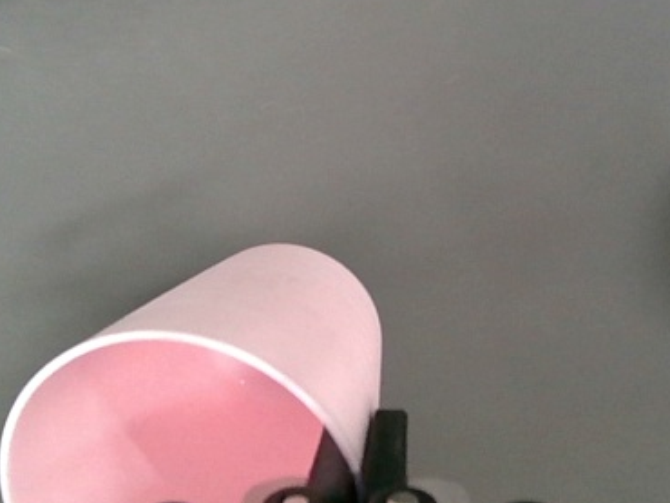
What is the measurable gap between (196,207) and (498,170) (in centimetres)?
28.6

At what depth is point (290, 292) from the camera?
169 mm

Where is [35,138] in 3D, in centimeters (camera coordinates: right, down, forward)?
(-28.3, -10.8, 68.4)

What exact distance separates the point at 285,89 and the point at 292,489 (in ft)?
1.708

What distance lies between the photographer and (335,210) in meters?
0.650

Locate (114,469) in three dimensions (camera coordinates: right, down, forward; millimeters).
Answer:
(-50, 50, 169)

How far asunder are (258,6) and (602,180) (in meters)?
0.330

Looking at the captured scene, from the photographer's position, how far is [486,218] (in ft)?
2.042

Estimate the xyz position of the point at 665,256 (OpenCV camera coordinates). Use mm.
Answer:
(294, 4, 601)

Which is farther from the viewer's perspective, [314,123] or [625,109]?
[314,123]

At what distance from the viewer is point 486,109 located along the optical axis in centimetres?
58.4

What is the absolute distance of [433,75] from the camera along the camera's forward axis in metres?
0.581

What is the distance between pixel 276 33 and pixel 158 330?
501 mm

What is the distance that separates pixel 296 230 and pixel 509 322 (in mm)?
221

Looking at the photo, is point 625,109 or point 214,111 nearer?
point 625,109

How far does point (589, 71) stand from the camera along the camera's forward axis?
1.812ft

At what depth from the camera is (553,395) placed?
682mm

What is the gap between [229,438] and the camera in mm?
198

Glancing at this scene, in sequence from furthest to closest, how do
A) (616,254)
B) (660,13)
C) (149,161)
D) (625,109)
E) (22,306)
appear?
1. (22,306)
2. (149,161)
3. (616,254)
4. (625,109)
5. (660,13)

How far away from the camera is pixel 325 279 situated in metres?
0.187

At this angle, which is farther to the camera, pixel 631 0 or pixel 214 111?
pixel 214 111

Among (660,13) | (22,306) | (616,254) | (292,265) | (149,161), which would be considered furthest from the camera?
(22,306)

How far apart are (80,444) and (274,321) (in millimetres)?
53
